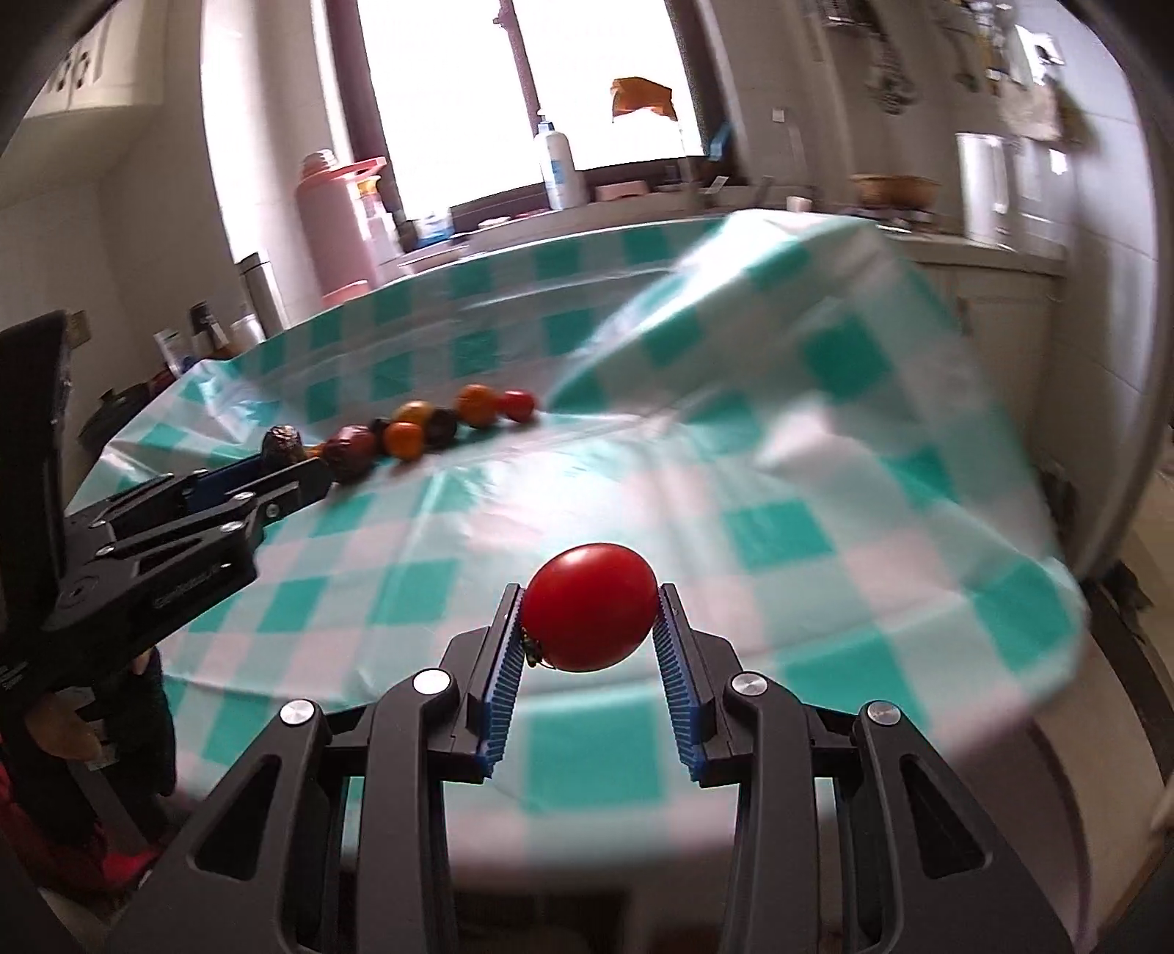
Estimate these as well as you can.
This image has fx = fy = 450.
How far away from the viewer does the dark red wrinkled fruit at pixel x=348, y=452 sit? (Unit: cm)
40.3 cm.
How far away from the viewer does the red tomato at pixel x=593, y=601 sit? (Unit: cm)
10.2 cm.
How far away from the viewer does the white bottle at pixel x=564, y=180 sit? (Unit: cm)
94.0 cm.
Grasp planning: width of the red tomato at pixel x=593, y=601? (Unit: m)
0.034 m.
